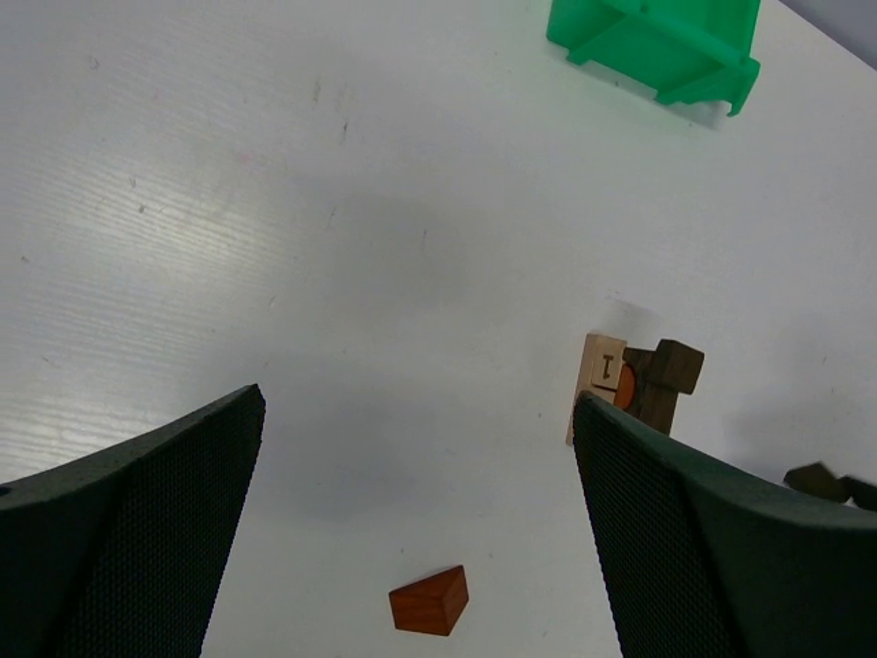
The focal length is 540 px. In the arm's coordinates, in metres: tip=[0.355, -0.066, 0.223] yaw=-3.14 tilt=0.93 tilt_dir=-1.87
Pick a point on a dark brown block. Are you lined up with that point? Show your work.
Dark brown block: at (428, 606)
Going straight down, the gripper lands at: (309, 355)
Error right in the picture ≈ 0.080 m
Error up in the picture ≈ -0.172 m
Picture right, in the arm's axes = (cos(yaw), sin(yaw)) = (cos(-3.14), sin(-3.14)) = (-1.000, -0.002)
Picture up, in the arm's axes = (-sin(yaw), cos(yaw)) = (0.002, -1.000)
Move = error right × picture right + error up × picture up = 0.080 × (-1.000, -0.002) + (-0.172) × (0.002, -1.000) = (-0.080, 0.172) m
New position = tip + move = (0.355, -0.066) + (-0.080, 0.172) = (0.275, 0.106) m
Length of the move = √((-0.080)² + 0.172²) = 0.190 m
Lined up (within 0.02 m)? 0.190 ≥ 0.02, so no
